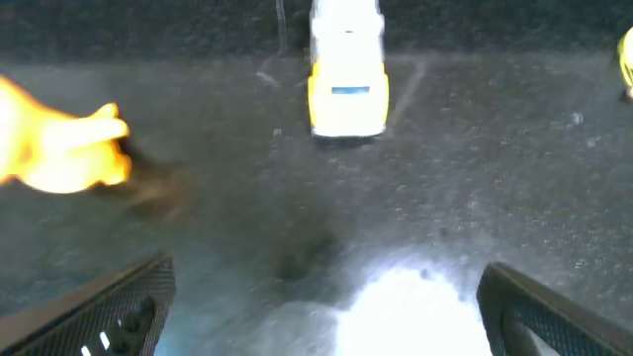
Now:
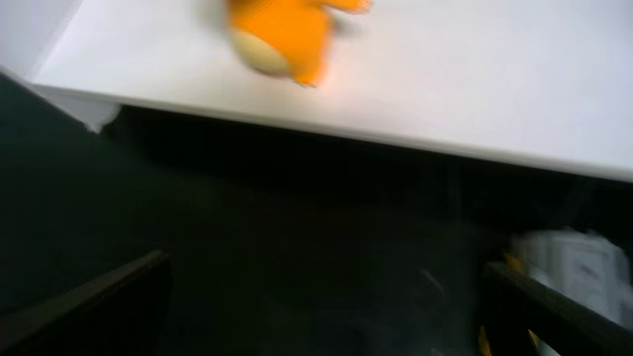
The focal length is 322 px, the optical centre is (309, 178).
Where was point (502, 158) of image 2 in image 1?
out of view
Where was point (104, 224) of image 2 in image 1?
out of view
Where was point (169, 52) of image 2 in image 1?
out of view
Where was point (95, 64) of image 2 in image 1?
out of view
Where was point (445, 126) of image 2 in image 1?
out of view
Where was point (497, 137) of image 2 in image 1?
out of view
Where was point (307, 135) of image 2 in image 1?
out of view
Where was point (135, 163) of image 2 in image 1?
out of view
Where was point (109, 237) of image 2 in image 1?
out of view
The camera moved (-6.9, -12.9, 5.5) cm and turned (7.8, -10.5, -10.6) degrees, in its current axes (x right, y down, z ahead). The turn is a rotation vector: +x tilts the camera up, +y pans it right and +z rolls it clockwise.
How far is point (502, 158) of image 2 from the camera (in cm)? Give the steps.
In image 1: out of view, so can't triangulate
Depth ≈ 19.0 cm
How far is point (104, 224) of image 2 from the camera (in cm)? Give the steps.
In image 1: out of view, so can't triangulate
Depth ≈ 31.3 cm
